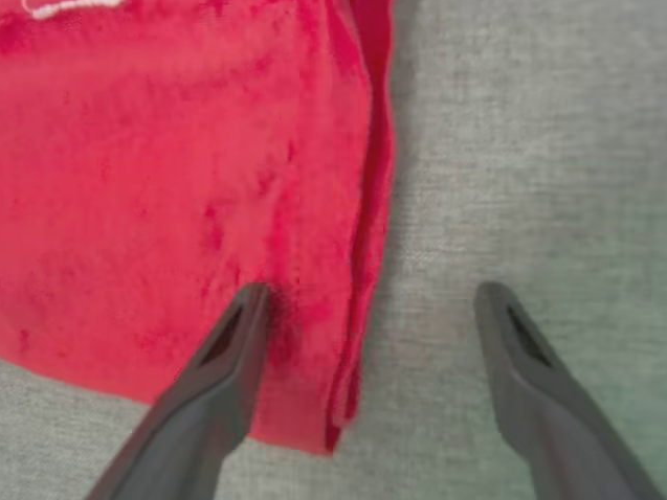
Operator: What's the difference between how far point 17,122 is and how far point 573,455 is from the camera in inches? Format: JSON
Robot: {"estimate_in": 2.5}
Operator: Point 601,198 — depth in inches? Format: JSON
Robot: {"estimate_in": 3.8}
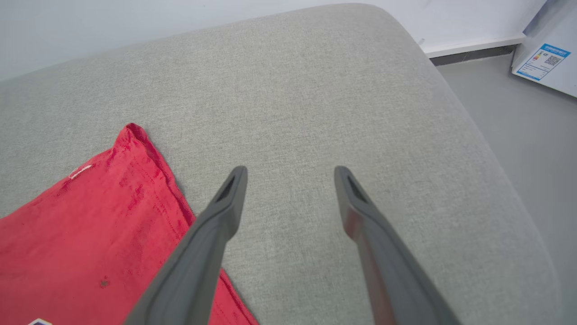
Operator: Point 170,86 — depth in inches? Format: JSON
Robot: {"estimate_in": 11.5}
